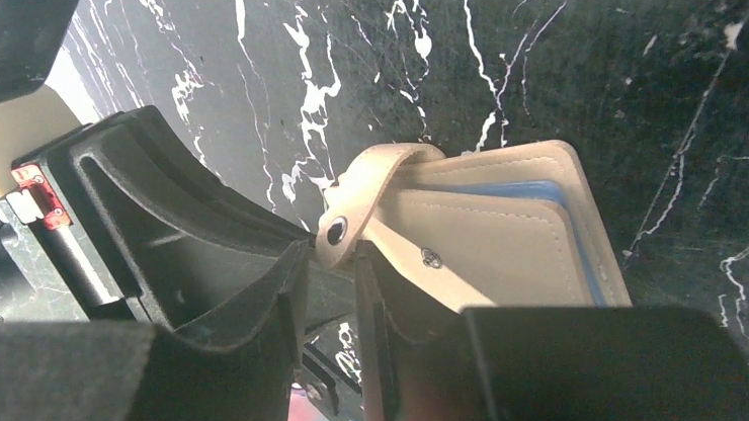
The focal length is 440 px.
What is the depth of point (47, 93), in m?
0.149
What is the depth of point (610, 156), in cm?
10.6
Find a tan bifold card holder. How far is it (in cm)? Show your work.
Pixel: (480, 221)
Edge pixels: (319, 229), (602, 224)
Apparent size = √((602 - 319)² + (229 - 224)²) = 283 px
Physical size ≈ 8.2 cm
Depth = focal length · physical size / apparent size = 440 · 8.2 / 283 = 12.7 cm
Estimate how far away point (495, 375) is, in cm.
3.2
